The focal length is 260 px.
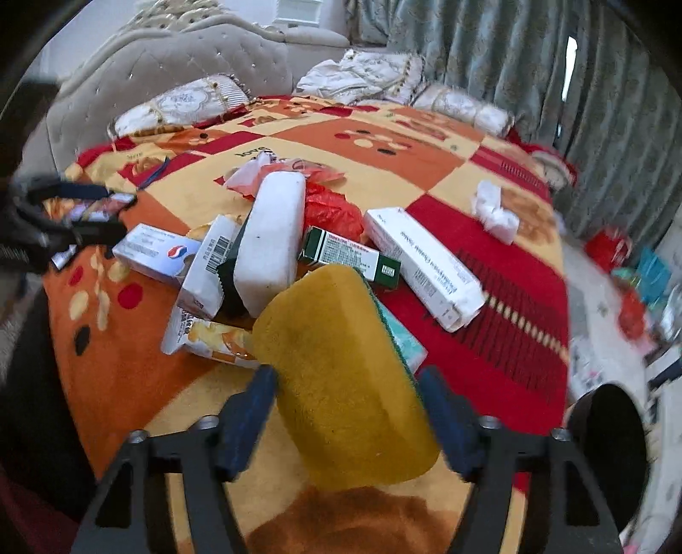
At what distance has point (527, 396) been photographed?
0.157 m

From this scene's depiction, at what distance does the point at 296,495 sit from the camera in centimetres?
11.2

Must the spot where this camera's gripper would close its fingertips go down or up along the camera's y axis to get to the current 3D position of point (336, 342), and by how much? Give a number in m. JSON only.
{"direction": "up", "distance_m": 0.021}

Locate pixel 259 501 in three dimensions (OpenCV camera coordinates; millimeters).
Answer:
(-45, 106, 106)

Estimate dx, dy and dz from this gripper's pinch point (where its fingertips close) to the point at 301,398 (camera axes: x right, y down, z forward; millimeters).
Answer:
(-19, 4, -22)

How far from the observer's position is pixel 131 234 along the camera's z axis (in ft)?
0.645

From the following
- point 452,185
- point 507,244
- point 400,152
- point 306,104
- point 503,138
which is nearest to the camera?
point 507,244

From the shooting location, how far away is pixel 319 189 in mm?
196

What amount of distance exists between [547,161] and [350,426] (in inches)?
54.49

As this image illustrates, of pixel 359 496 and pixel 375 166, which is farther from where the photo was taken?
pixel 375 166

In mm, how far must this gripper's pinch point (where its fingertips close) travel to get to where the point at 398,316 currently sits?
78

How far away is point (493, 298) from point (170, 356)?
0.879 ft

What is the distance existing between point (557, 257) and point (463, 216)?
0.531 feet

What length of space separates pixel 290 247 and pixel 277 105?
1.215m

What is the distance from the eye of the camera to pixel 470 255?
9.78 inches

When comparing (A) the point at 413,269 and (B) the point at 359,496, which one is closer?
(B) the point at 359,496

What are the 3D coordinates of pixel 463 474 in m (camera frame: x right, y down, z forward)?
(0.034, 0.049, 0.058)

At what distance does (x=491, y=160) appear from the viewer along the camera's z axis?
51.1 centimetres

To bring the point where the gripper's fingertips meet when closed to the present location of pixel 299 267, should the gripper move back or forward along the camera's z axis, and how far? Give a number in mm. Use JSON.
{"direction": "forward", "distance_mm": 45}

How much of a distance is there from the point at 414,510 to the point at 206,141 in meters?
0.974

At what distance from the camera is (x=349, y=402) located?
0.097 metres

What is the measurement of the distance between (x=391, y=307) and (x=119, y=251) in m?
0.257

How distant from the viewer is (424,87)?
4.334 ft

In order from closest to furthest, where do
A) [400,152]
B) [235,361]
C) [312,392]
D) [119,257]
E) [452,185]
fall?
[312,392], [235,361], [119,257], [452,185], [400,152]

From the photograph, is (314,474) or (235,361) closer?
(314,474)

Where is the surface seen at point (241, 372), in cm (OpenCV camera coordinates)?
(-6.3, 4.3, 14.9)

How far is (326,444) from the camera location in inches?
3.92
